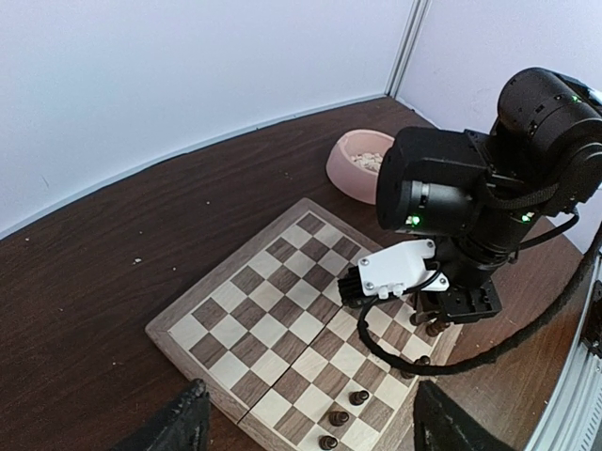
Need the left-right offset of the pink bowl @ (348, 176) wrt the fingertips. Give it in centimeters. 5.8 cm to the right
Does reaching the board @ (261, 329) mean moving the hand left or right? left
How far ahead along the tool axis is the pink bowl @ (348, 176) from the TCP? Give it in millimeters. ~440 mm
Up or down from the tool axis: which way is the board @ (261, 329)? down
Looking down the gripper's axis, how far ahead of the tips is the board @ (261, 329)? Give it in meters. ~0.195 m
